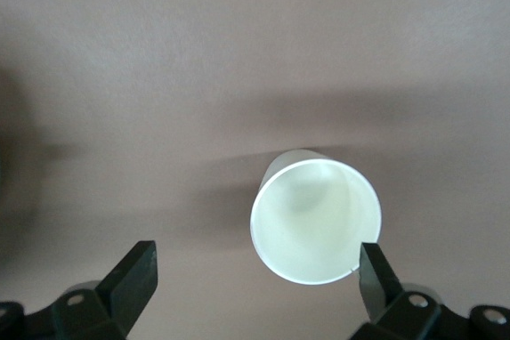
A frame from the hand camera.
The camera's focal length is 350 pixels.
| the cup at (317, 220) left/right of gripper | Right |
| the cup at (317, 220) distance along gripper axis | 10.4 cm |
